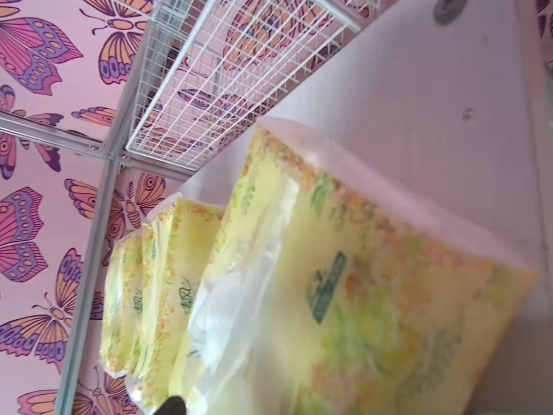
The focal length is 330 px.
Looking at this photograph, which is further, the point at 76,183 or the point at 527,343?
the point at 76,183

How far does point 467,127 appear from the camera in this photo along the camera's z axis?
0.325 feet

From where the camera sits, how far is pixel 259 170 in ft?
0.350

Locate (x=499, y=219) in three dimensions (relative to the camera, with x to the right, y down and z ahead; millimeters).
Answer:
(61, 3, 85)

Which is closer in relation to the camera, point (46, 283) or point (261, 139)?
point (261, 139)

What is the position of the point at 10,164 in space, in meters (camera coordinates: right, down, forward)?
(-0.565, -0.083, 0.748)

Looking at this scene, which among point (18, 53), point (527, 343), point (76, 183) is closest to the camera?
point (527, 343)

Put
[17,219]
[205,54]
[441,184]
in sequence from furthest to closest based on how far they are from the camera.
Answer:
1. [17,219]
2. [205,54]
3. [441,184]

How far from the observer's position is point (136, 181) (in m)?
0.875

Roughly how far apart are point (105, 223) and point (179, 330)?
0.684 metres

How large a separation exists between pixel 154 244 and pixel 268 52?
12.76 inches

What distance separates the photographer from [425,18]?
0.123 m

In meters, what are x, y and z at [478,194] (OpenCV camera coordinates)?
(0.059, -0.003, 0.092)

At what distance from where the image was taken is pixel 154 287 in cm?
24.2

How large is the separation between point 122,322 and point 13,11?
0.427 metres

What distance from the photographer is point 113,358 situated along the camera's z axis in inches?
11.95

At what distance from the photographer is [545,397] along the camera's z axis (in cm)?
6.9

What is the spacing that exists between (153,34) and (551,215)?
1.395 ft

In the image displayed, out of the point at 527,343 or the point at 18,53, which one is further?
the point at 18,53

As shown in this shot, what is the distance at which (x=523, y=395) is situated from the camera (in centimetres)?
7.2

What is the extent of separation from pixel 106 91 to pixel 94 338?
50.7cm

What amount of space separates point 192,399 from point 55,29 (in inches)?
22.06

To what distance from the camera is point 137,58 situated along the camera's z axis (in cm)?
48.6
